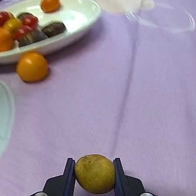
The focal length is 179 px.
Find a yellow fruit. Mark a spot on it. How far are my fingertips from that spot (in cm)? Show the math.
Where the fingertips would meet: pixel (95, 167), depth ≈ 12.9 cm
Yellow fruit: pixel (95, 174), depth ≈ 10.1 cm
Ahead = object depth − fingertip depth = 10.1 − 12.9 = -2.8 cm
Right of the fingertips ≈ -0.1 cm
Down from the fingertips ≈ -0.4 cm
Straight-line distance = √(ahead² + right² + down²) = √((-2.8)² + (-0.1)² + (-0.4)²) = 2.8 cm
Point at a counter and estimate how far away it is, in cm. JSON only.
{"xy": [151, 80], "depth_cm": 20.1}
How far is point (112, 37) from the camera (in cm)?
26.5
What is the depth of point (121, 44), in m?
0.25
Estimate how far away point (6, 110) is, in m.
0.19
